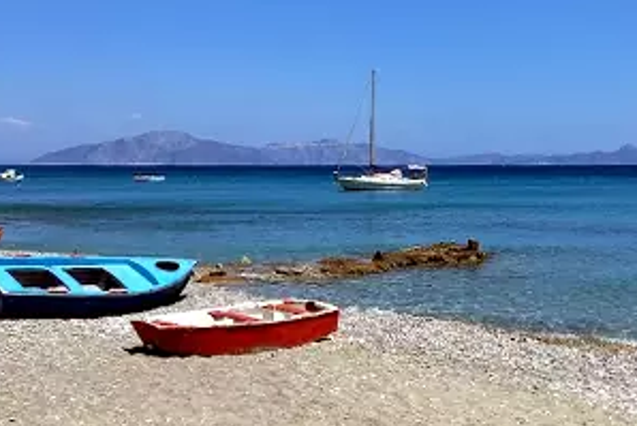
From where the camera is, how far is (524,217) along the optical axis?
70.7 m

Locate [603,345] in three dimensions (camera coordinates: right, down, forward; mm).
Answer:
(6179, 2873, 19996)

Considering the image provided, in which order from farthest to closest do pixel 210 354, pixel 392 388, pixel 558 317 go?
1. pixel 558 317
2. pixel 210 354
3. pixel 392 388

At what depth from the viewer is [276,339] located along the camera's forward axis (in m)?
18.3

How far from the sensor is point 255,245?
47274 millimetres

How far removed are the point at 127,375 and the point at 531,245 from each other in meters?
33.1

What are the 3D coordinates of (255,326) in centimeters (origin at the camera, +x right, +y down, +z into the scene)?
(-115, 212, 1789)

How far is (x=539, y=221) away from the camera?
214 ft

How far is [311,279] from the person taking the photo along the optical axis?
32.4 metres

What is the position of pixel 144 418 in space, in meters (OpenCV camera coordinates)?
(-2.31, 2.75, 12.95)

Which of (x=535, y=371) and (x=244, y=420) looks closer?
(x=244, y=420)

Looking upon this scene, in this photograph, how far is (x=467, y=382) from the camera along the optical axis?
15.7 m

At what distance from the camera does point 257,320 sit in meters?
18.7

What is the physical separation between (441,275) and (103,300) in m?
14.0

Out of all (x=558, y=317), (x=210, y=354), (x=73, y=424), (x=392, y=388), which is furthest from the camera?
(x=558, y=317)

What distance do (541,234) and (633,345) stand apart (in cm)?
3387

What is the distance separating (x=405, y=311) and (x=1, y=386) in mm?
12485

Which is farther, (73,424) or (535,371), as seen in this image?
(535,371)

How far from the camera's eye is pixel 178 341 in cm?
1765

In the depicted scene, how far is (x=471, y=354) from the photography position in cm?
1853

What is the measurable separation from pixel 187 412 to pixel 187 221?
5479 centimetres

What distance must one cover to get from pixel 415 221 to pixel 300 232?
13279 millimetres
